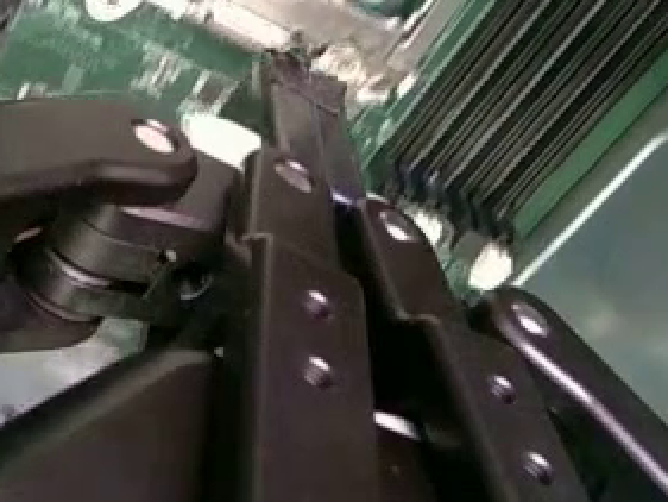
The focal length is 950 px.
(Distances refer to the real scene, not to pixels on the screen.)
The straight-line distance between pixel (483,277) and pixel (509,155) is 0.029 m.
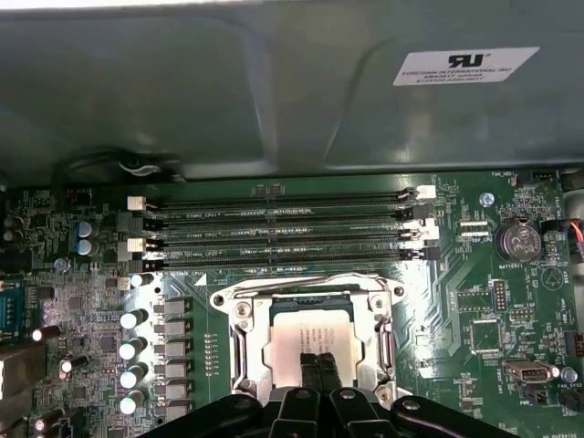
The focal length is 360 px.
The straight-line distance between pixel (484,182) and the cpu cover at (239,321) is 0.151 m.
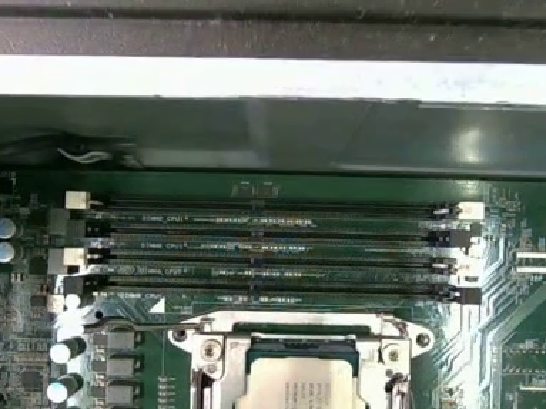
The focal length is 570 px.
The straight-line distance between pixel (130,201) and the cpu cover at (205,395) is 0.080 m.
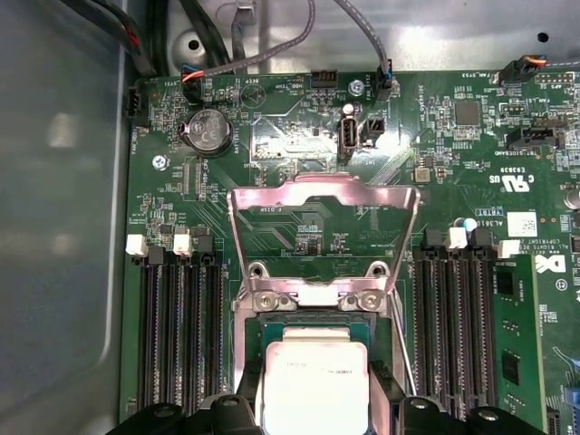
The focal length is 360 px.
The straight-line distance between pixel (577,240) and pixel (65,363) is 0.220 m.
